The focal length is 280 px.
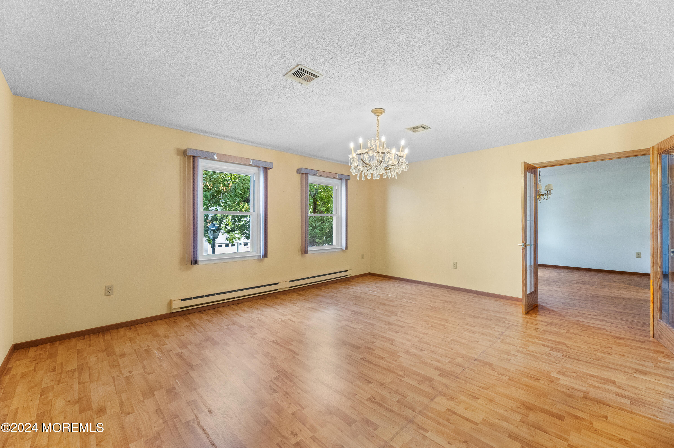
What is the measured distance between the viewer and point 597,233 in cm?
730

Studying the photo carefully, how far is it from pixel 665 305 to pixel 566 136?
245 centimetres

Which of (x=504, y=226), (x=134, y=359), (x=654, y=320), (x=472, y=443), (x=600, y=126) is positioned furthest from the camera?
(x=504, y=226)

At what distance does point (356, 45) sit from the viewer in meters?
2.05

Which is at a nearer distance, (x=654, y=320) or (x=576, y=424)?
(x=576, y=424)

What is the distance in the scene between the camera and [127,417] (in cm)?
183

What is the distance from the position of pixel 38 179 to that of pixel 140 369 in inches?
91.4

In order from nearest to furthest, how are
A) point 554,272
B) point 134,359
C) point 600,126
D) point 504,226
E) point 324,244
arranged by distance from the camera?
point 134,359 < point 600,126 < point 504,226 < point 324,244 < point 554,272

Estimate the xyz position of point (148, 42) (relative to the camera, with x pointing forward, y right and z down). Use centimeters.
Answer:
(202, -137, -131)

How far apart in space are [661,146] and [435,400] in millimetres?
3648

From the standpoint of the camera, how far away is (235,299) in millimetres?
4445

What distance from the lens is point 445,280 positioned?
548 cm

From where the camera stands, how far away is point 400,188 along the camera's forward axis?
6242 mm

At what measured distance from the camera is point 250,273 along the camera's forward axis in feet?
15.3

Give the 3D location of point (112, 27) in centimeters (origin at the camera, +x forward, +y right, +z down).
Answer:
(186, -150, -132)

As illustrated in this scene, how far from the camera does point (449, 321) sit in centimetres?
363

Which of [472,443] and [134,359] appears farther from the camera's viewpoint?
[134,359]

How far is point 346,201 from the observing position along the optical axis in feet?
20.3

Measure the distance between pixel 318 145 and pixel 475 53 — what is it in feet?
9.72

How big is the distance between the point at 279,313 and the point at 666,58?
182 inches

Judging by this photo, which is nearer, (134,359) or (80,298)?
(134,359)

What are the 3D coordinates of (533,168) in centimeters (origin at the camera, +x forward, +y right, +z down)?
(432, 306, -87)

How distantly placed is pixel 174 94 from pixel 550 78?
3.61 meters
